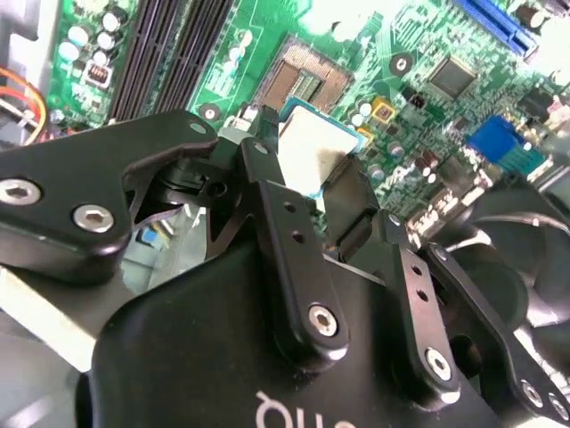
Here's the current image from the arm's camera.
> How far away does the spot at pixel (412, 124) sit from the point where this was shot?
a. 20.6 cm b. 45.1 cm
a. 20.6 cm
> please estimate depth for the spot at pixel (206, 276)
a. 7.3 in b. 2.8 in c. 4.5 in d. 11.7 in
b. 2.8 in
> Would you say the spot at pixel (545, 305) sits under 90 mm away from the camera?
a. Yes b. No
b. No
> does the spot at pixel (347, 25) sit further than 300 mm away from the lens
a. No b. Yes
a. No
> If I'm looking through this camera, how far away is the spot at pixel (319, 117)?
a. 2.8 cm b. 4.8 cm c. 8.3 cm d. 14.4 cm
d. 14.4 cm
